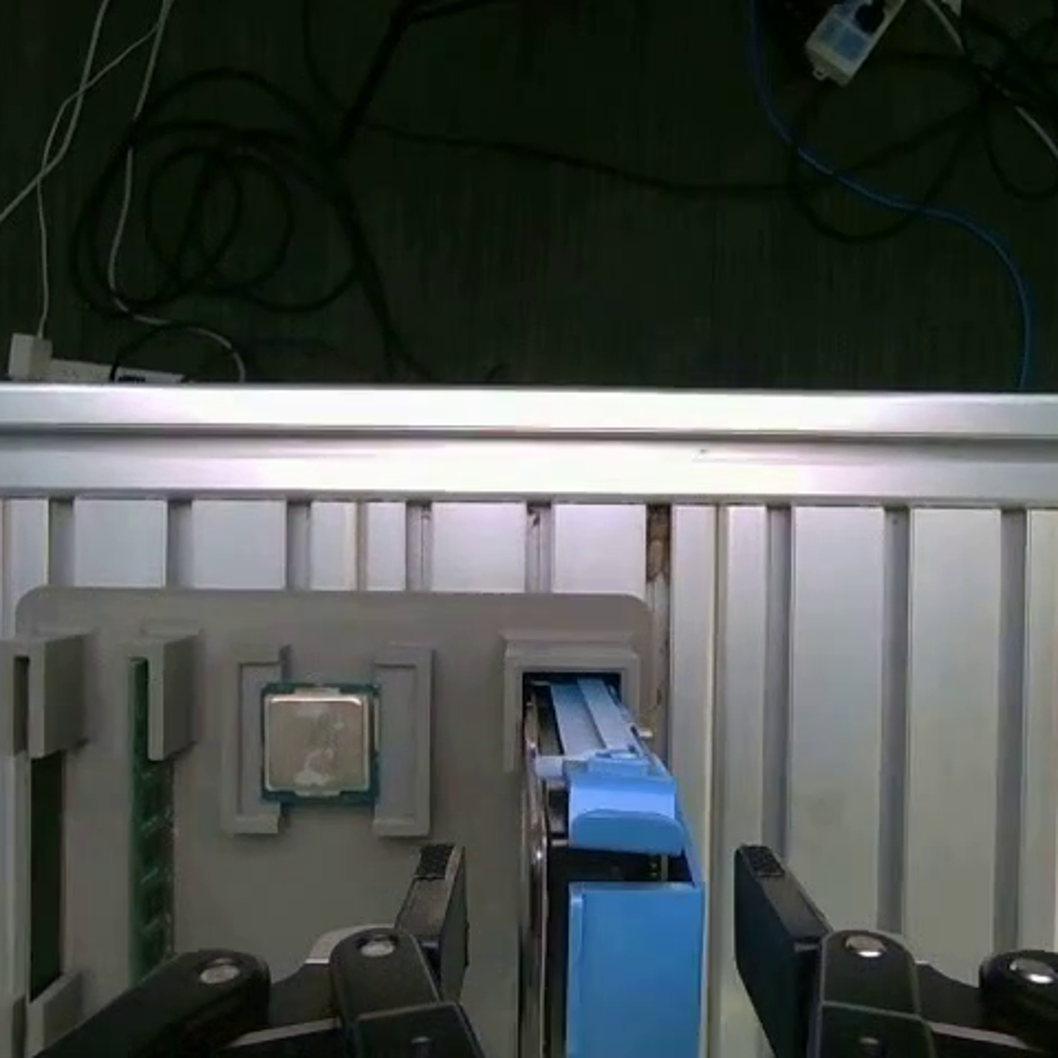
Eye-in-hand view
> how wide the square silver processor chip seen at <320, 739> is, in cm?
3.5 centimetres.
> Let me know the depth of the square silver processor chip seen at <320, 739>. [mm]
271 millimetres.
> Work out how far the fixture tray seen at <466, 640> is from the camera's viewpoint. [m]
0.282 metres.
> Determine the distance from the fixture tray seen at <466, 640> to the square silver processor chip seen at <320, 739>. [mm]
55 millimetres.
